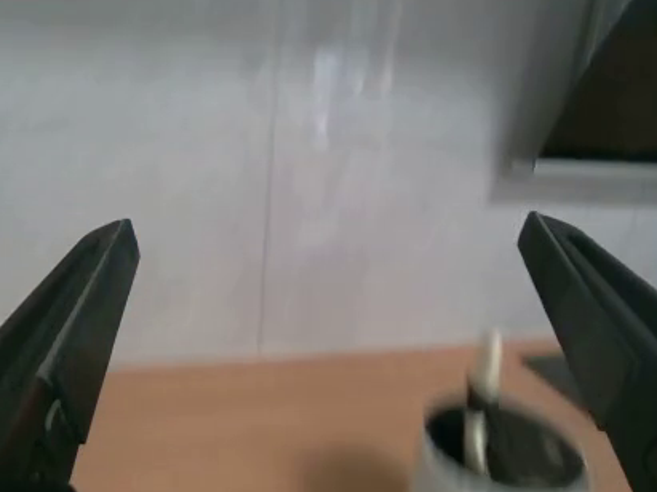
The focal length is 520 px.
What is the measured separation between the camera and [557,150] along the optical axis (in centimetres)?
87.3

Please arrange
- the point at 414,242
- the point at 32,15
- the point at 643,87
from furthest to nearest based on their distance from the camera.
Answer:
the point at 414,242 > the point at 643,87 > the point at 32,15

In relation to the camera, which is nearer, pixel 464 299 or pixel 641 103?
pixel 641 103

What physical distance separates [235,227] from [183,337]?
0.22 meters

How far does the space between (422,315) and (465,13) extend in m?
0.56

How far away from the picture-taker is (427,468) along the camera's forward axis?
0.45 meters

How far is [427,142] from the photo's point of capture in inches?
37.20

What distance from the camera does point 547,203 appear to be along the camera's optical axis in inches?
41.43

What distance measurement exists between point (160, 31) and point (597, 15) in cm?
71.2

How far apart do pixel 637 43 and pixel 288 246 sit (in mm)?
601

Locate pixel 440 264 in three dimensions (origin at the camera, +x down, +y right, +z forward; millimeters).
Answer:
(37, 217, 1045)

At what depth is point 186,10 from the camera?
748 millimetres

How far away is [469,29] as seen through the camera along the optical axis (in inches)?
35.44

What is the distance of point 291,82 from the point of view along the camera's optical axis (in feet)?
2.73

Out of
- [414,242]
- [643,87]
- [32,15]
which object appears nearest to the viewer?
[32,15]

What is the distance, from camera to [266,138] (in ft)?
2.78

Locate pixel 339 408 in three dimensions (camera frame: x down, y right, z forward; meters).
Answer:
(0.260, 0.016, 0.833)

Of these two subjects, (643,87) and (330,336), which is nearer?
(643,87)

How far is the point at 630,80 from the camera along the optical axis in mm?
812

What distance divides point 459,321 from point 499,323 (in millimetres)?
103

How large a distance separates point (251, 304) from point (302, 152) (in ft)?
0.94

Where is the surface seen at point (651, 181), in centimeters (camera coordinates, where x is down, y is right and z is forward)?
(-13.2, 66.2, 111.9)

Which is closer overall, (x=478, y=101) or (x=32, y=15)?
(x=32, y=15)
